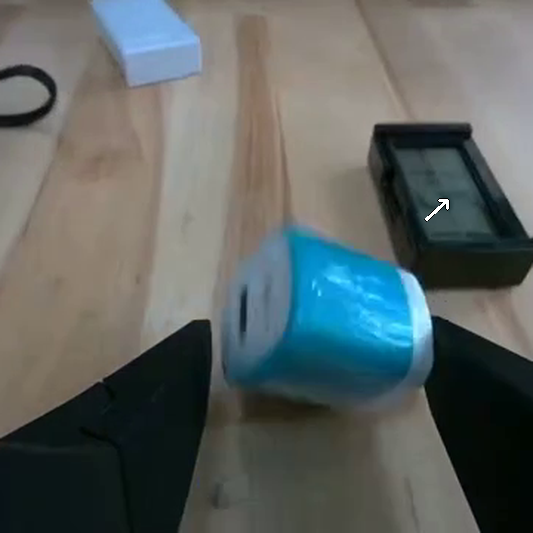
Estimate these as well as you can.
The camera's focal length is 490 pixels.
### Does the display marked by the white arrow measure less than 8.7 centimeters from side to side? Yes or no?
yes

